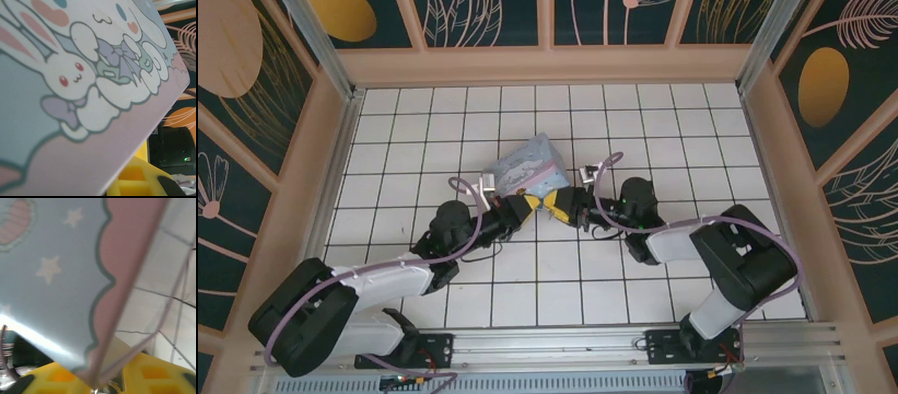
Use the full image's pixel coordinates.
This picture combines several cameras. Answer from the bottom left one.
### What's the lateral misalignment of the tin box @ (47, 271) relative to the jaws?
left 0.026 meters

